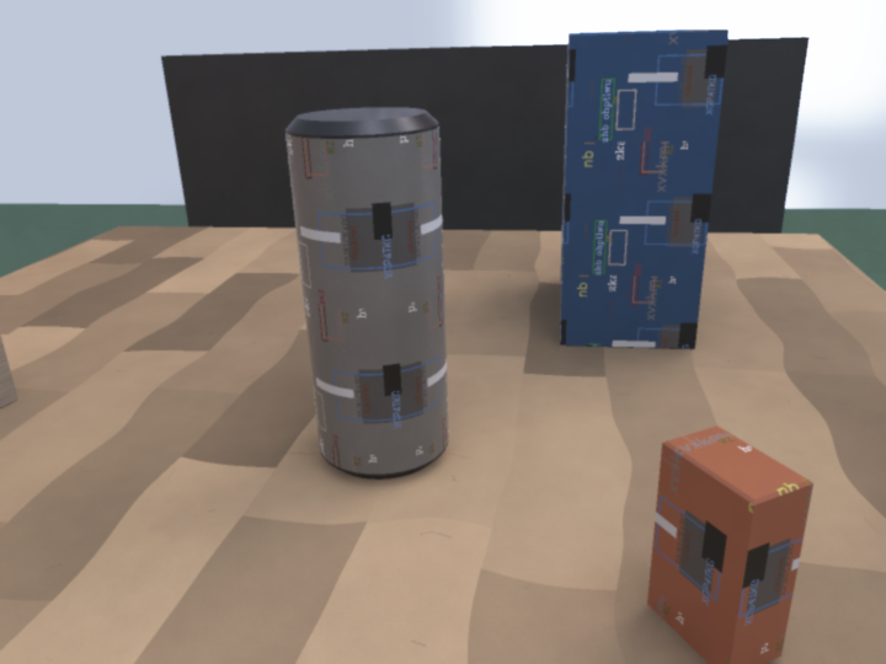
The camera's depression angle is 22°.
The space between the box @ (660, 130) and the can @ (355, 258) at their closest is 10.8 cm.
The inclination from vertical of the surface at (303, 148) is 0°.
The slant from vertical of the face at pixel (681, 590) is 0°.
